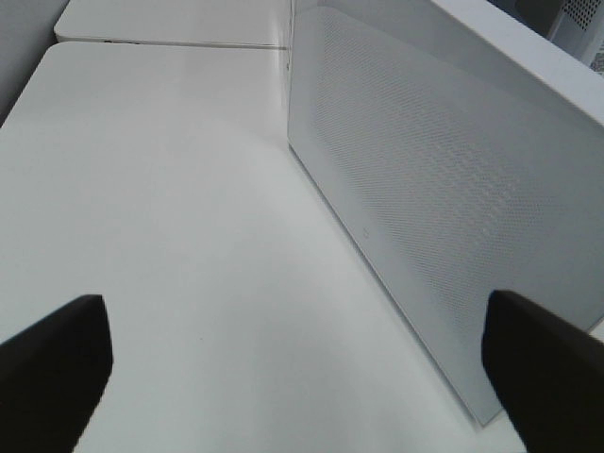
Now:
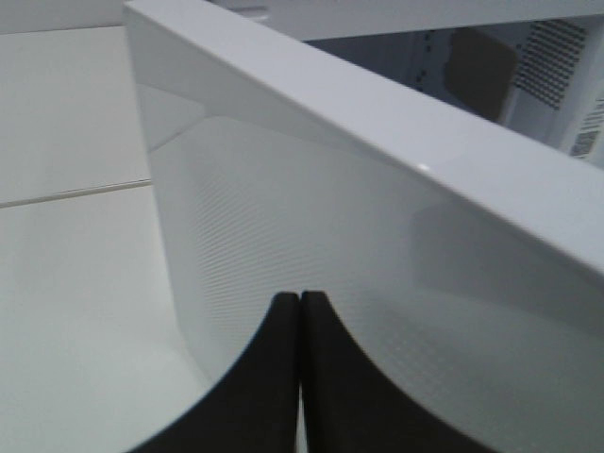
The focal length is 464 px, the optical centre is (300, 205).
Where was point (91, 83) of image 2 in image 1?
out of view
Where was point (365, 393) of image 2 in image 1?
on the gripper
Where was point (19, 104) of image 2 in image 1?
out of view
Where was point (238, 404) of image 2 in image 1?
on the gripper
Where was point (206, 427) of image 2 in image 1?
on the gripper
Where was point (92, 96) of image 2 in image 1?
out of view
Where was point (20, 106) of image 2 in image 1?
out of view
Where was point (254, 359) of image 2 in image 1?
on the gripper
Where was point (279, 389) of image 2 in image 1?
on the gripper
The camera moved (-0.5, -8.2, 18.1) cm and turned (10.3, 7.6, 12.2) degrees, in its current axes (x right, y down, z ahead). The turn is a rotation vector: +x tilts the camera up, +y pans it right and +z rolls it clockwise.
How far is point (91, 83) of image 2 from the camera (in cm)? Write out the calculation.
In image 1: out of view, so can't triangulate
Estimated depth ≈ 52.3 cm
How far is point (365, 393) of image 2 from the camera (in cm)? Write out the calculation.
In image 1: it moves with the camera, so can't triangulate
Estimated depth ≈ 7.4 cm
